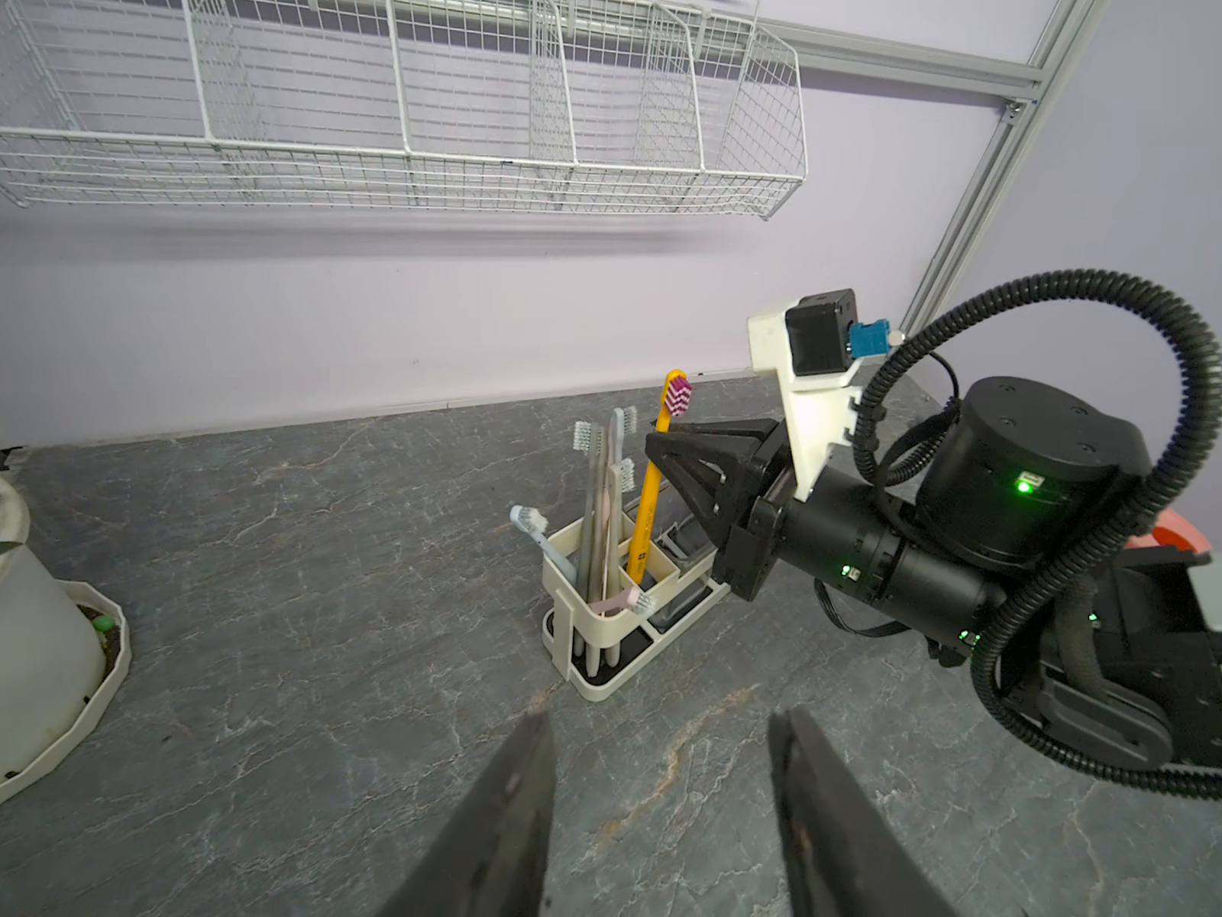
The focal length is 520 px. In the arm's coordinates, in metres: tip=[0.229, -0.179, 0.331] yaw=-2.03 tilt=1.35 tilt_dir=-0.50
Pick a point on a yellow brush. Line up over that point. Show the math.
Yellow brush: pixel (675, 387)
Spot straight below the gripper: below the image
Offset right in the image ≈ 0.024 m
Offset up in the image ≈ 0.211 m
Image right, in the arm's axes = (cos(yaw), sin(yaw)) = (cos(-2.03), sin(-2.03)) = (-0.443, -0.896)
Image up, in the arm's axes = (-sin(yaw), cos(yaw)) = (0.896, -0.443)
Move = offset right × image right + offset up × image up = 0.024 × (-0.443, -0.896) + 0.211 × (0.896, -0.443) = (0.178, -0.115) m
Goal = tip + move = (0.229, -0.179) + (0.178, -0.115) = (0.407, -0.294) m
Distance to move = √(0.178² + (-0.115)²) = 0.212 m
Lined up before the move (within 0.02 m)? 0.212 ≥ 0.02, so no
